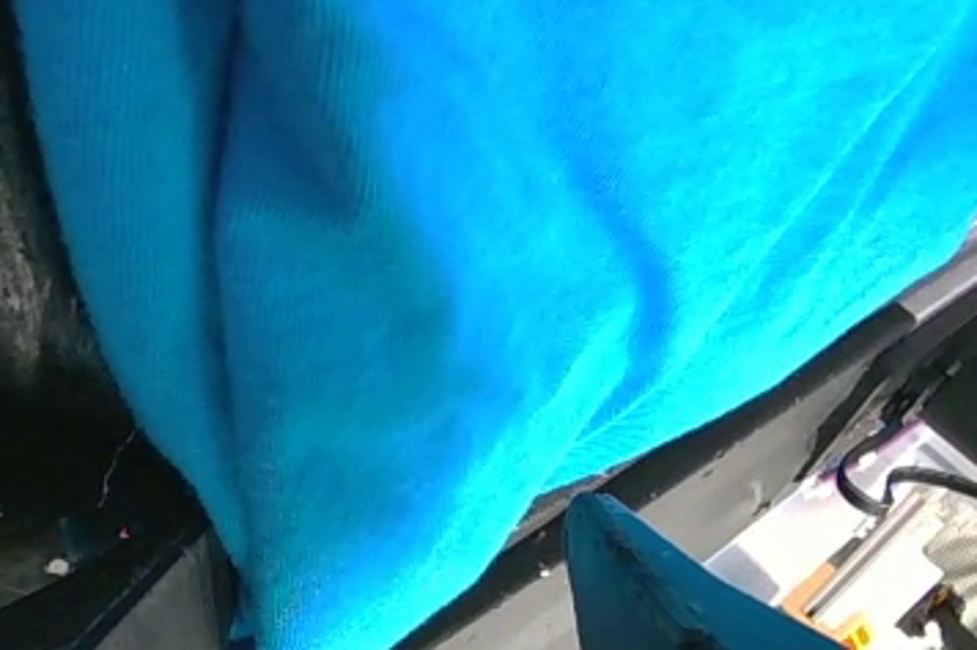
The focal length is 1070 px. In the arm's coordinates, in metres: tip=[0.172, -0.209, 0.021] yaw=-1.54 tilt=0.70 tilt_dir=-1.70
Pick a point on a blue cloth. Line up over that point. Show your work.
Blue cloth: pixel (511, 69)
Where the gripper would land: (388, 513)
Gap right in the picture ~ 0.015 m
Gap up in the picture ~ 0.069 m
Picture right, in the arm's axes = (cos(yaw), sin(yaw)) = (cos(-1.54), sin(-1.54)) = (0.031, -1.000)
Picture up, in the arm's axes = (-sin(yaw), cos(yaw)) = (1.000, 0.031)
Move = gap right * picture right + gap up * picture up = 0.015 * (0.031, -1.000) + 0.069 * (1.000, 0.031) = (0.069, -0.013) m
Target = tip + move = (0.172, -0.209) + (0.069, -0.013) = (0.241, -0.222) m
Length of the move = sqrt(0.069**2 + (-0.013)**2) = 0.070 m
Lined up already (within 0.02 m)? 0.070 >= 0.02, so no
